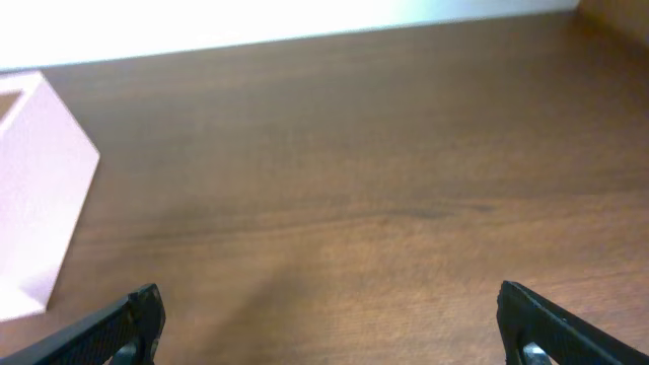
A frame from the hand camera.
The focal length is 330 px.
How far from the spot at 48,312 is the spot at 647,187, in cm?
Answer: The distance is about 52.8 cm.
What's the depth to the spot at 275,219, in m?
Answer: It's roughly 0.302 m from the lens.
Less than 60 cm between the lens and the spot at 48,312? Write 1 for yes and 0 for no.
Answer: 1
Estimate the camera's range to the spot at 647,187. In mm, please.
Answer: I'd say 306 mm.
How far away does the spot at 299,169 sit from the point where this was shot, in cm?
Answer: The spot at 299,169 sits about 34.6 cm away.
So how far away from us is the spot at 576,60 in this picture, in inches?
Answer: Looks like 18.7 in.
